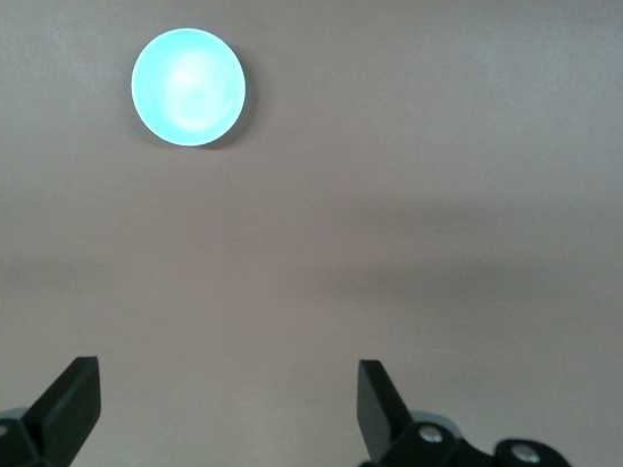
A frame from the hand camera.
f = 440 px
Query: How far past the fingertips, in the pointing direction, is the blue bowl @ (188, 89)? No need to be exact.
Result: It's 0.36 m.
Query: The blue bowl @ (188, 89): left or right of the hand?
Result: Easy: left.
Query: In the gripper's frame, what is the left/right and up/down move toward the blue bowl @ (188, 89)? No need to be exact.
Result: It's 0.07 m to the left and 0.16 m up in the gripper's frame.
